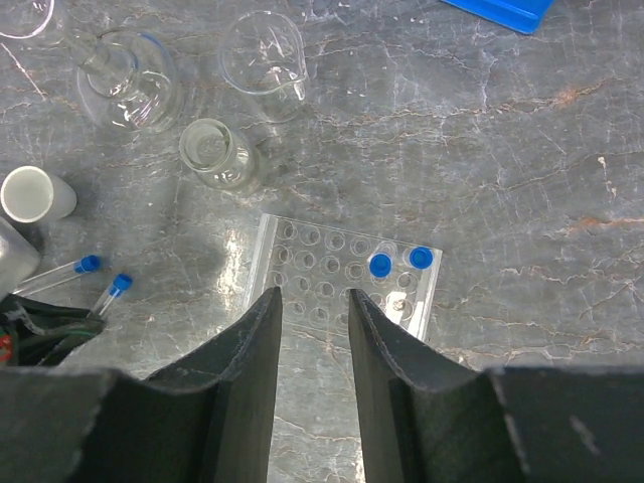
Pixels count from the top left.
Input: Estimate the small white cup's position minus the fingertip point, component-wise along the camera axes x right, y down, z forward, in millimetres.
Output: -231, -59, 169
